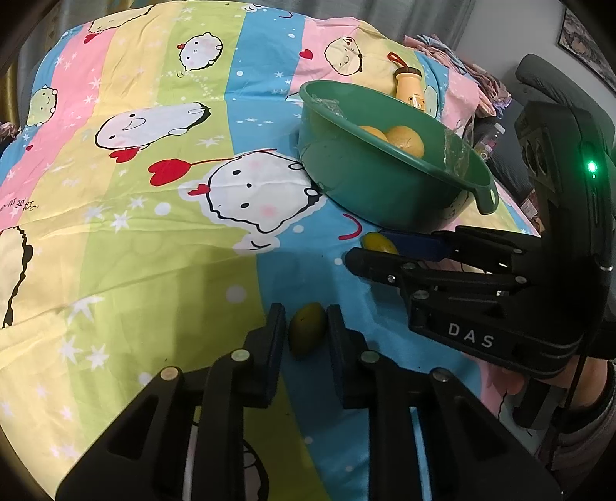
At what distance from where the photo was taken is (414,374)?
0.072 metres

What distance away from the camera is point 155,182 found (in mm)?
162

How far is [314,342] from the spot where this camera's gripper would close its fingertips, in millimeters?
22

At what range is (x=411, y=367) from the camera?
12.1 centimetres

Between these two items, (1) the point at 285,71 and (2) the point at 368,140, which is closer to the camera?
(2) the point at 368,140

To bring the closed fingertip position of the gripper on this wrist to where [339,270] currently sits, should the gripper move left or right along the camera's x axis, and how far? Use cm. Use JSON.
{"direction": "right", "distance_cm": 2.0}

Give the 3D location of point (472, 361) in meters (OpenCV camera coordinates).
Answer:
(0.116, 0.077, 0.124)

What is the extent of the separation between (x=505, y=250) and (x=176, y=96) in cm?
47.6

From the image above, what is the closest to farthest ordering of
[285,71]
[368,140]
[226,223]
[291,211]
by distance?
[368,140], [226,223], [291,211], [285,71]

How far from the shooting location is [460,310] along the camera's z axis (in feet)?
0.245

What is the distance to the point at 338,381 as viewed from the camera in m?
0.076

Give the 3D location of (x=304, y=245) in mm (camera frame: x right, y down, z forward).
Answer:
(-3, -4, 158)

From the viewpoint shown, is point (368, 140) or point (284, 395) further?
point (368, 140)

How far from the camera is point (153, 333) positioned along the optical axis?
0.098 m

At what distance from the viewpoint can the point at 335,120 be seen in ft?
0.438

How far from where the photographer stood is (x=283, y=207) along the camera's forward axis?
0.177 metres

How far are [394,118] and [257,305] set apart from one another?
288 mm

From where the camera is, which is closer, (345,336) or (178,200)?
(345,336)

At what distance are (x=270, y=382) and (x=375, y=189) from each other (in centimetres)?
13.7

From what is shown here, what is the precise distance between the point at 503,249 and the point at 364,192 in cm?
10.6

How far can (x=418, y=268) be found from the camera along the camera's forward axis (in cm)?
11.2

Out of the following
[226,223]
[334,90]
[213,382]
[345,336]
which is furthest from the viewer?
[334,90]

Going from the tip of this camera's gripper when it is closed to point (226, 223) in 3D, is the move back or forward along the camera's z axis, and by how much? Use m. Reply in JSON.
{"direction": "forward", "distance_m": 0.024}

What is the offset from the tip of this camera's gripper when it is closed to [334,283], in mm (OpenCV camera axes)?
(16, -15, 16)

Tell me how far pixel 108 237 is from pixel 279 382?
5.76 inches

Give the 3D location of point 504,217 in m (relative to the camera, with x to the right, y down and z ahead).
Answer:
(0.346, -0.062, 0.309)

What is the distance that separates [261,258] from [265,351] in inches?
2.79
